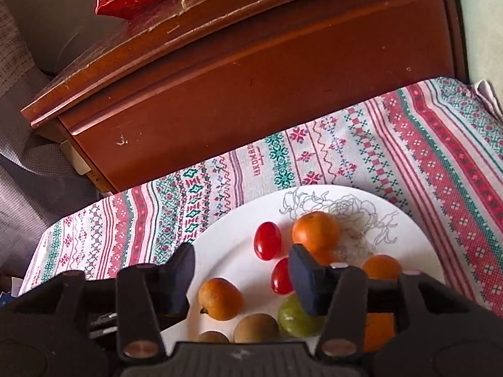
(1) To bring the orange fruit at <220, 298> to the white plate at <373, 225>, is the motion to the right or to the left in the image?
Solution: right
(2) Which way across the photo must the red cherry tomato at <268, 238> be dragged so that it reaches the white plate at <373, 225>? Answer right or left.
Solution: right
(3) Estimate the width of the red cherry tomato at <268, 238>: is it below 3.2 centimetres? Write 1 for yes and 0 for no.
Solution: 1
